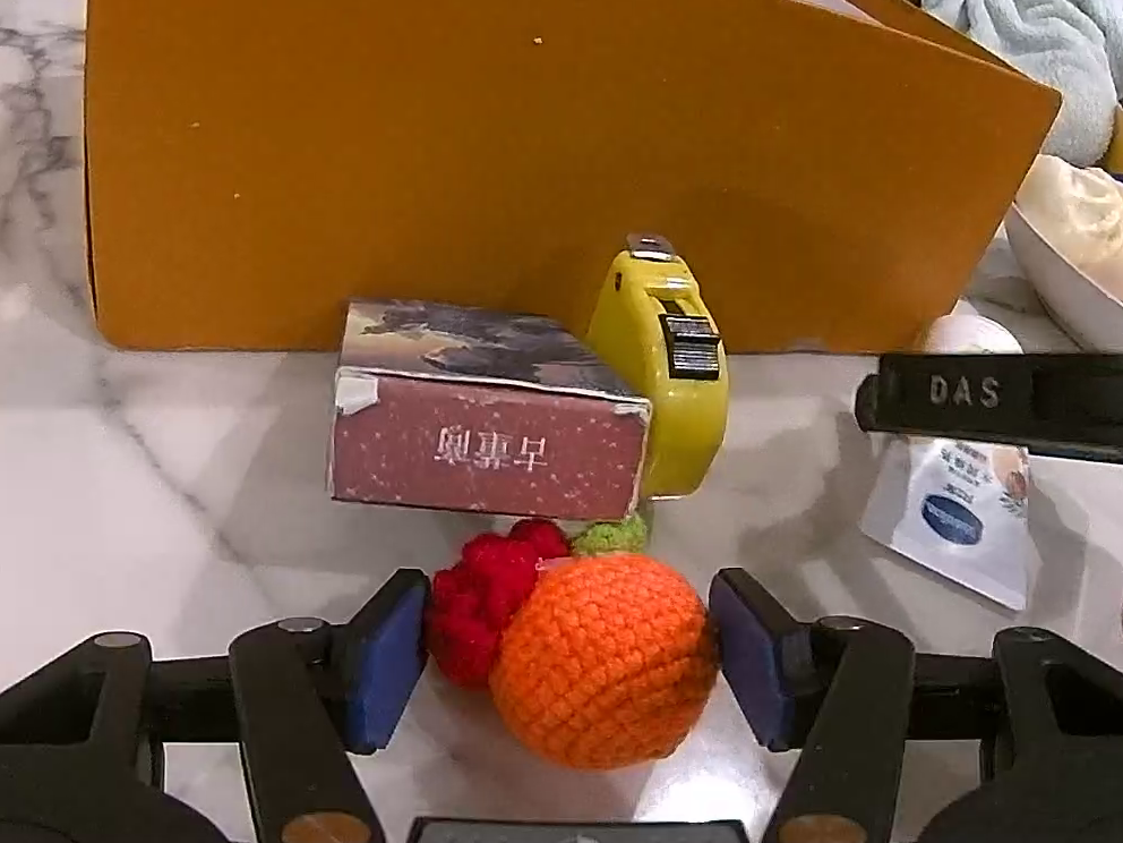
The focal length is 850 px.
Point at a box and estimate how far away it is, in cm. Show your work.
Location: (454, 408)
Endpoints: (334, 396), (648, 425)
Size in the image = √((648 − 334)² + (425 − 396)²) = 315 px
Actual size ≈ 5.3 cm
Depth = focal length × actual size / size in the image = 850 × 5.3 / 315 = 14.3 cm
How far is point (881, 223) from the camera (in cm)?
25.5
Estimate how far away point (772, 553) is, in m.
0.213
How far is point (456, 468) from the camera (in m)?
0.142
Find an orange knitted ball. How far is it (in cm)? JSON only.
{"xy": [606, 669], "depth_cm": 12.5}
